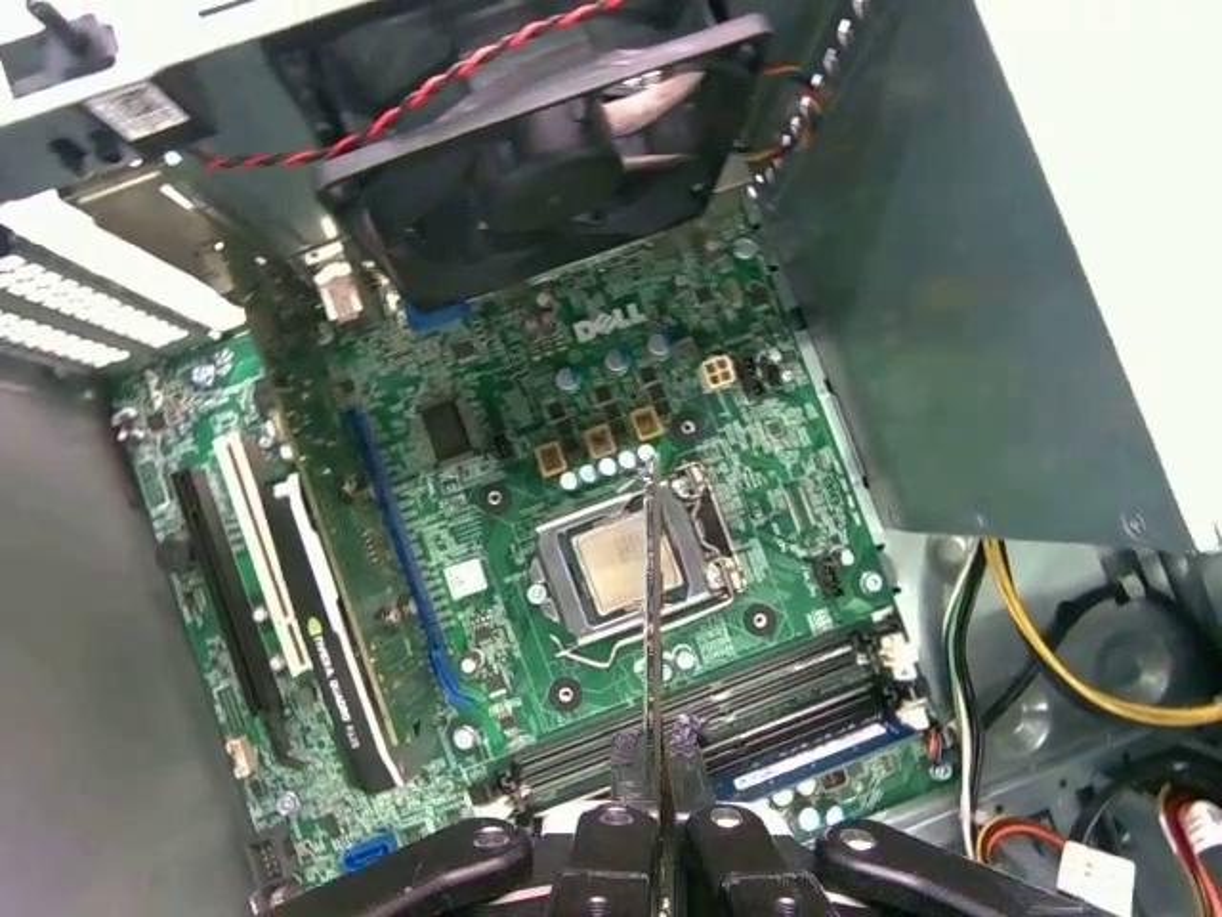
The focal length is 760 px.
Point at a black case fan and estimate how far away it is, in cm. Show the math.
Pixel: (566, 161)
Edge pixels: (349, 232), (754, 87)
Size in the image = sqrt((754 - 349)^2 + (232 - 87)^2) = 430 px
Physical size: about 9.2 cm
Distance from the camera = focal length * physical size / size in the image = 760 * 9.2 / 430 = 16.3 cm
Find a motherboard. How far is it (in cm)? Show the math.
Pixel: (392, 495)
Edge pixels: (192, 642), (834, 444)
Size in the image = sqrt((834 - 192)^2 + (642 - 444)^2) = 672 px
Physical size: about 24.3 cm
Distance from the camera = focal length * physical size / size in the image = 760 * 24.3 / 672 = 27.5 cm
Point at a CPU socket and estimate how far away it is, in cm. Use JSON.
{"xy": [587, 564], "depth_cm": 26.8}
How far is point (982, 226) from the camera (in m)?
0.165
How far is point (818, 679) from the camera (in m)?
0.270
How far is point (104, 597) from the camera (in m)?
0.238
